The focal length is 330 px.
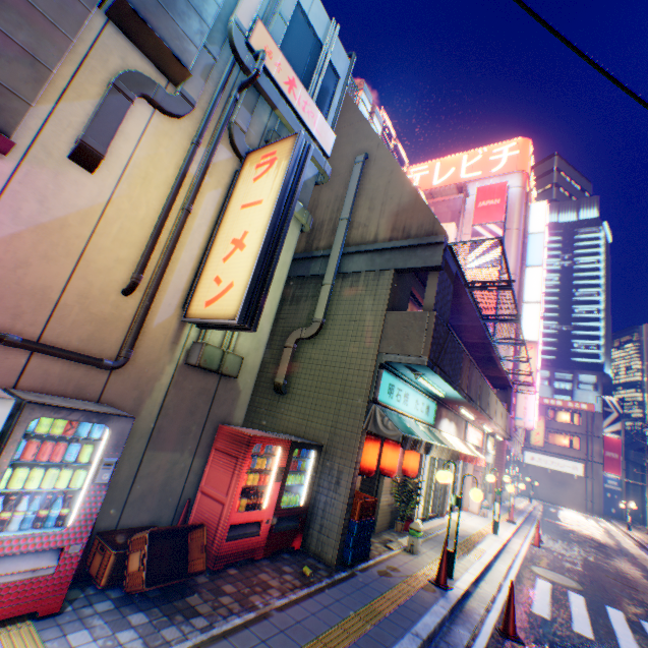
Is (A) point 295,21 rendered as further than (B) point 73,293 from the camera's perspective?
Yes

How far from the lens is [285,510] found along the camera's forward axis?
6.34 metres

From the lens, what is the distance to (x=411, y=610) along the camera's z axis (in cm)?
537

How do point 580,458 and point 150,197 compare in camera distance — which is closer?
point 150,197

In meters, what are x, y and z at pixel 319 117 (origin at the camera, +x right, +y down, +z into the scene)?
(-0.09, -4.99, 7.87)

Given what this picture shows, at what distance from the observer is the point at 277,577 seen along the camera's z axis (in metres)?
5.41

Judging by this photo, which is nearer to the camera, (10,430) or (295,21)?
(10,430)

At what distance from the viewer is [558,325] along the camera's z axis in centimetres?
7064

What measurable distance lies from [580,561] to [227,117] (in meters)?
19.2

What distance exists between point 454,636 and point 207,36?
10.5 meters

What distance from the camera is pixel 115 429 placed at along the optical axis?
12.7 ft

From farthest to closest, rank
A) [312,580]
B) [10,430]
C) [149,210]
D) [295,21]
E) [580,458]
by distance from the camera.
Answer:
1. [580,458]
2. [295,21]
3. [312,580]
4. [149,210]
5. [10,430]

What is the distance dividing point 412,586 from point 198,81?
993 cm

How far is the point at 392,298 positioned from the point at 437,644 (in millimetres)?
6365

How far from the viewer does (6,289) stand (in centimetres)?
376

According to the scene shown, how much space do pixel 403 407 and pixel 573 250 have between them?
289ft

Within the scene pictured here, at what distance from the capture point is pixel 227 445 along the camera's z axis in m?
5.82

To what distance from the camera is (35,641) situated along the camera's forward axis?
3.09 meters

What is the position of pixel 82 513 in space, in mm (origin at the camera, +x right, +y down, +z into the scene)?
(-2677, 2103, 3619)

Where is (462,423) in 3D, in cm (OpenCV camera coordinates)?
(603, 434, 1415)

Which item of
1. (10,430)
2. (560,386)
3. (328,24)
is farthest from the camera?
(560,386)

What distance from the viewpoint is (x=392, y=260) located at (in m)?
8.21

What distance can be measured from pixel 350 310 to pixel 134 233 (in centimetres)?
508
